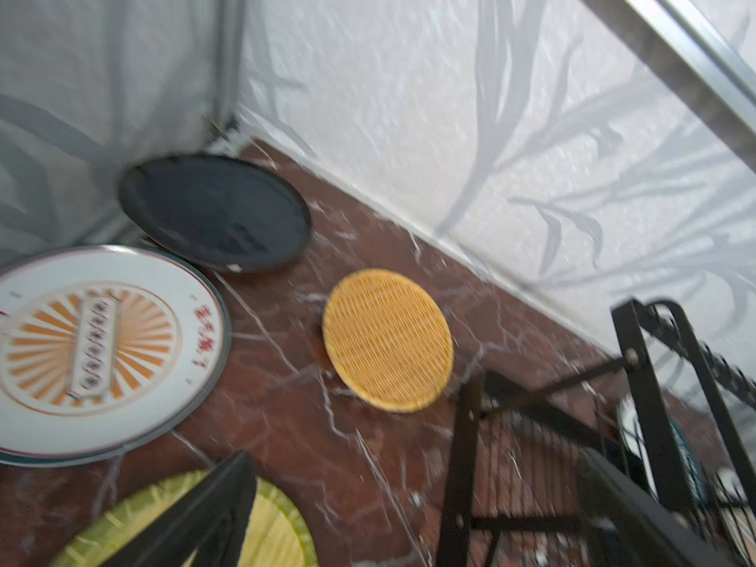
The remaining forward travel before the fingers are even with the lettered-rim white plate @ (38,461) is 8 cm.
In this image, the depth of the orange woven-look plate @ (385,326) is roughly 43 cm.
Lining my fingers up with the orange woven-look plate @ (385,326) takes a sideways move of 4 cm left.
The off-center distance of the lettered-rim white plate @ (38,461) from the gripper centerline is 26 cm left.
